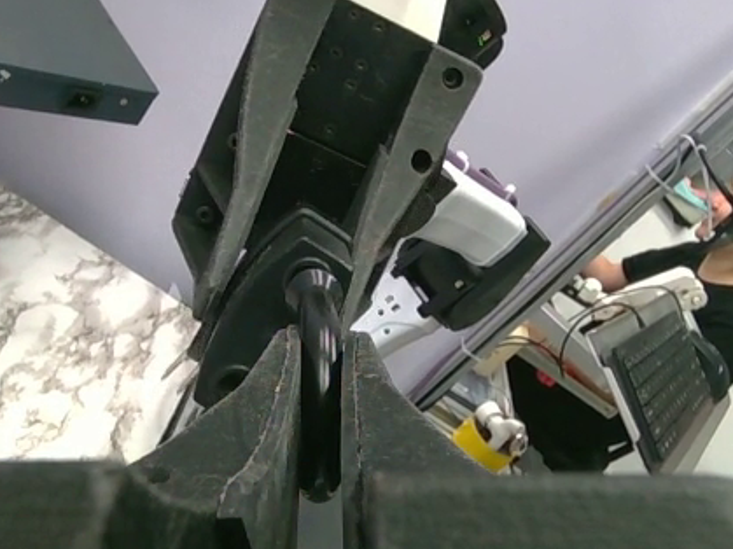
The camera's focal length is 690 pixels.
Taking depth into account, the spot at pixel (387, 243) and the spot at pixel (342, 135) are 0.05 m apart.
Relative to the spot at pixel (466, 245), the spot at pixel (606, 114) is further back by 0.25 m.
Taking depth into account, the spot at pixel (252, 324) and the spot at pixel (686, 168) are 0.72 m apart.
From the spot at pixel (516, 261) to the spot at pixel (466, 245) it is 0.07 m.
